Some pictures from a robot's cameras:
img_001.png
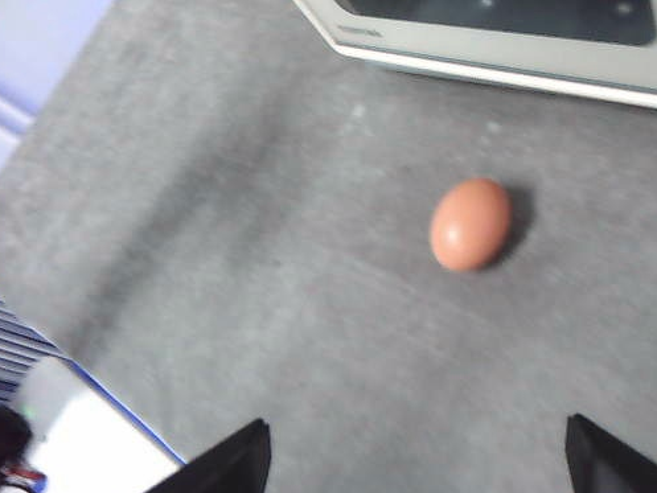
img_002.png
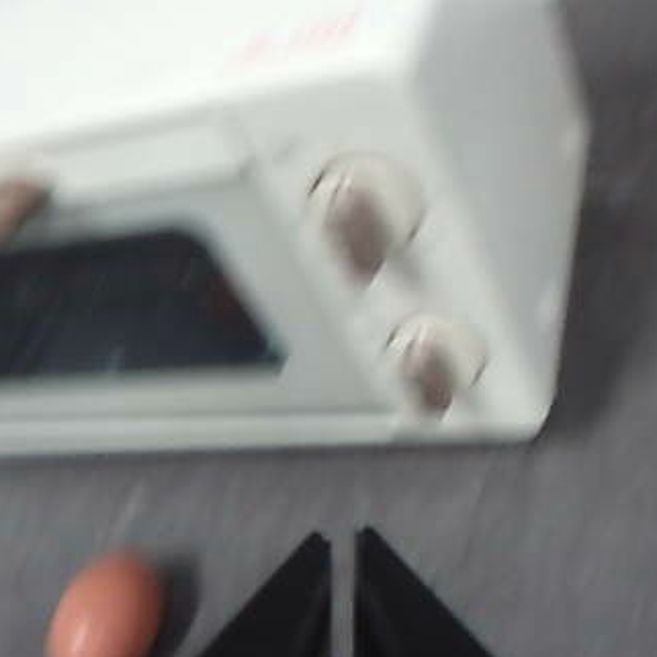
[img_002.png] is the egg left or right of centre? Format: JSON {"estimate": "left"}
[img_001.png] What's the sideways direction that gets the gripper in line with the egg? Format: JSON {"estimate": "right"}
